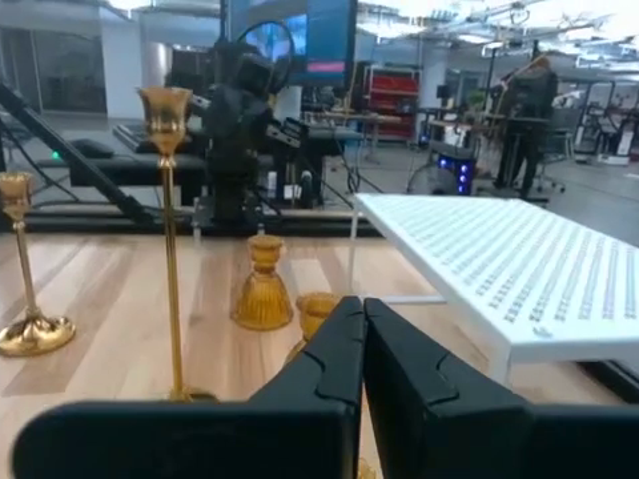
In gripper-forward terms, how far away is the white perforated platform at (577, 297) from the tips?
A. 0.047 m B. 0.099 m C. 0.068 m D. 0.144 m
D. 0.144 m

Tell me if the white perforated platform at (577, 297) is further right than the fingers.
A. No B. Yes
B. Yes

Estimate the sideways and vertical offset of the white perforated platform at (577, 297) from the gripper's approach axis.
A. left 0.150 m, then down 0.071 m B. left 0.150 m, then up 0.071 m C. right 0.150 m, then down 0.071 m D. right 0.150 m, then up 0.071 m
C. right 0.150 m, then down 0.071 m

